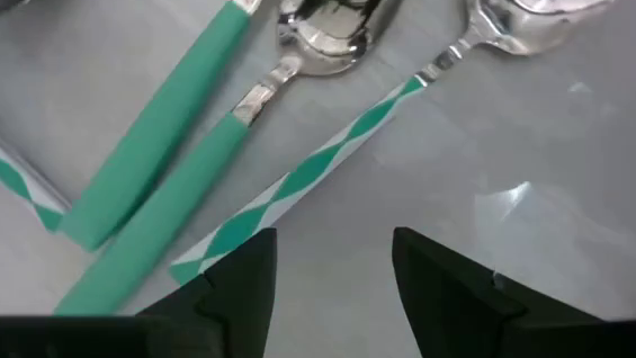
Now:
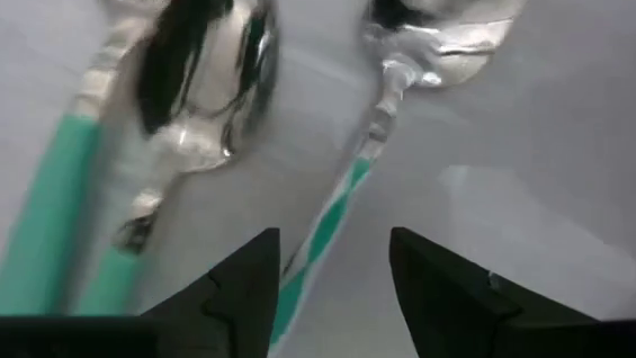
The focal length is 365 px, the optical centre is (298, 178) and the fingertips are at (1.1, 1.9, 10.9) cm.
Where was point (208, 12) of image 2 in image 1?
out of view
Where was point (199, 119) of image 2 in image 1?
[332, 25]
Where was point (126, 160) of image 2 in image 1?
[257, 53]
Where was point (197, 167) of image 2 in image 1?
[312, 70]
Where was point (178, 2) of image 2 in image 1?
out of view
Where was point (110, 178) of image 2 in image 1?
[241, 63]
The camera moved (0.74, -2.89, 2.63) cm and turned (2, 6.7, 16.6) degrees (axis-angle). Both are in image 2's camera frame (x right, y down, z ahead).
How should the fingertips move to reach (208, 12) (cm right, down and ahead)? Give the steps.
Same point in image 1: out of view, so can't triangulate
Depth by eye ≈ 10.1 cm
Right of the camera = (x − centre x) × depth ÷ focal length = (208 − 298) × 10.1 ÷ 365 = -2.5 cm
Down from the camera = (y − centre y) × depth ÷ focal length = (12 − 178) × 10.1 ÷ 365 = -4.6 cm
Offset = (right, down, depth) − fingertips = (-2.5, -4.6, 10.1) − (1.1, 1.9, 10.9) = (-3.6, -6.5, -0.8) cm
Is that point where the fingertips would close? no
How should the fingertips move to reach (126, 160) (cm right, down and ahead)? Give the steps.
Same point in image 1: (257, 53)
Lens distortion: small
Corrected for the turn = (257, 53) rotated by (-2, -6.7, -16.6) degrees = (181, 87)
Disparity in y = 87 − 160 = -73 px
Pixels from centre = 87 − 178 = -91 px
Depth = (focal length × move down − pixels from centre × move ahead) ÷ disparity = (365 × (-2.89) − (-91) × 2.63) ÷ (-73) = (-1054.85 − (-239.33)) ÷ (-73) = -815.52 ÷ (-73) = 11.2 cm
Right of the camera = (x − centre x) × depth ÷ focal length = (126 − 298) × 11.2 ÷ 365 = -5.3 cm
Down from the camera = (y − centre y) × depth ÷ focal length = (160 − 178) × 11.2 ÷ 365 = -0.6 cm
Offset = (right, down, depth) − fingertips = (-5.3, -0.6, 11.2) − (1.1, 1.9, 10.9) = (-6.4, -2.5, 0.3) cm
Is that point where the fingertips would close? no
